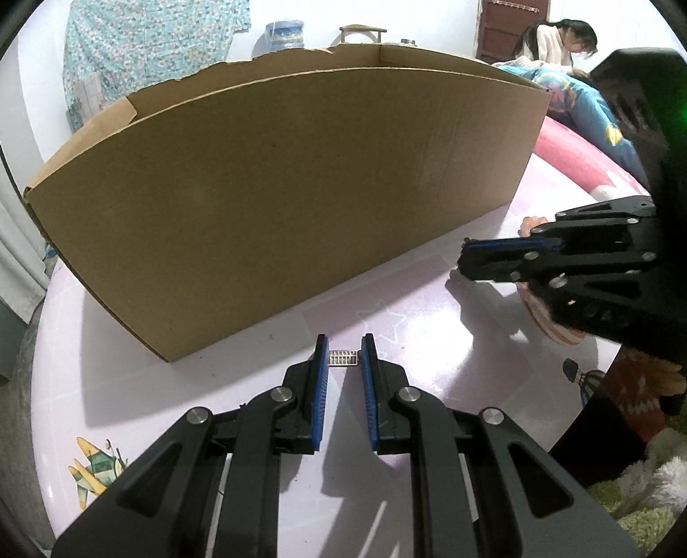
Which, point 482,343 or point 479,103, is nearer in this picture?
point 479,103

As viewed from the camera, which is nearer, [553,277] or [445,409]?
[445,409]

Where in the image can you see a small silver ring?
(342, 359)

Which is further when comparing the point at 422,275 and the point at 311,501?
the point at 422,275

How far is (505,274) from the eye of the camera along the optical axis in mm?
121

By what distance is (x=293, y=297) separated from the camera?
0.14 meters

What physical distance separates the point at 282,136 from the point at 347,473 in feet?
0.42

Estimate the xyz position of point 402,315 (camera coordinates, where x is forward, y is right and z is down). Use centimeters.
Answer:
(14.4, 3.1, 2.0)

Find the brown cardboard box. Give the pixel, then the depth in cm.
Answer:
(277,193), 8.9 cm

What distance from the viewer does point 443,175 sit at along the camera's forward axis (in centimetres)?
13.1

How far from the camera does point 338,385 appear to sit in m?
0.12

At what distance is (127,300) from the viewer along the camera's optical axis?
0.08 meters

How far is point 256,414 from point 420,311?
0.10 m

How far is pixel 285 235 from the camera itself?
0.350 feet

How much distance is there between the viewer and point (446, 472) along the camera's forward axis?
0.05 metres

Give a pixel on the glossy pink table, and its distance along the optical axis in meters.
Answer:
(433, 322), 0.141 meters

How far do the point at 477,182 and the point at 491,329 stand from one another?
94mm

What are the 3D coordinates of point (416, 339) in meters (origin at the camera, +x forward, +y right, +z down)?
(0.135, 0.037, 0.031)

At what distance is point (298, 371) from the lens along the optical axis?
0.304 feet

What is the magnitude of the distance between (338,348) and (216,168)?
98 mm
